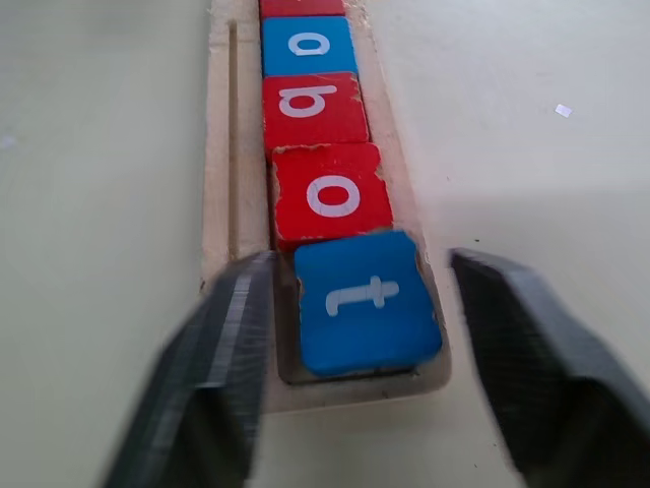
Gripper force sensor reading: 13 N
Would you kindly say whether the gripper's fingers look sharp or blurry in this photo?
The gripper's fingers look blurry.
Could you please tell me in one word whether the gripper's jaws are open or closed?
Open
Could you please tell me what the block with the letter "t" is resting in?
It is resting in a wooden tray, at the end of a row of blocks.
Out of the surface at column 444, row 351 and the surface at column 387, row 123, which one is the farther away?
the surface at column 387, row 123
What distance separates the surface at column 427, row 447 from the letter blocks @ column 328, row 137?
approximately 3.3 inches
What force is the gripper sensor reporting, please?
13 N
Report the depth value at the letter blocks @ column 328, row 137.
approximately 4.6 inches
